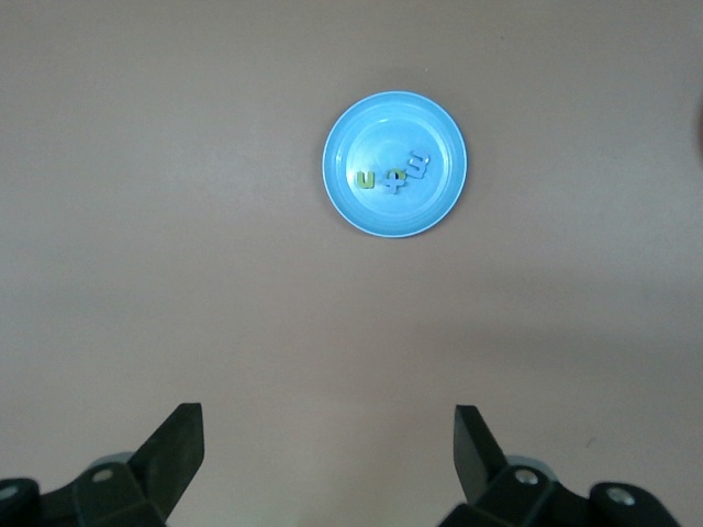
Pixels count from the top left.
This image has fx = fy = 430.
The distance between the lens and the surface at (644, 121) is 58.1 centimeters.
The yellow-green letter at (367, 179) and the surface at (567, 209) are 28.8 centimeters apart.
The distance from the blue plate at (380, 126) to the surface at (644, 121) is 36.3 centimeters.
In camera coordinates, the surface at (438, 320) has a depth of 63.6 centimeters.
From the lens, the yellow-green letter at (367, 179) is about 61.3 centimeters away.
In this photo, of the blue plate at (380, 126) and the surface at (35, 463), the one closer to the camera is the blue plate at (380, 126).
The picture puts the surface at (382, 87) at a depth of 60.4 centimeters.
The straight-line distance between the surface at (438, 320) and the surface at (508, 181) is 22.3 centimeters.
